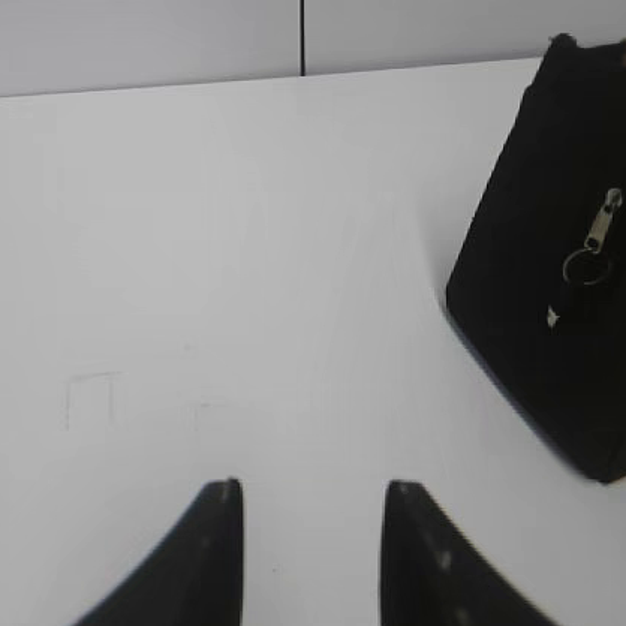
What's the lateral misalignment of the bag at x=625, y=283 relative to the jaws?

right: 13.4 centimetres

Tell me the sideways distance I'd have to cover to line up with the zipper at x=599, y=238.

right: 12.5 centimetres

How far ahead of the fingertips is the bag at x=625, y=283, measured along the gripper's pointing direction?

19.7 centimetres

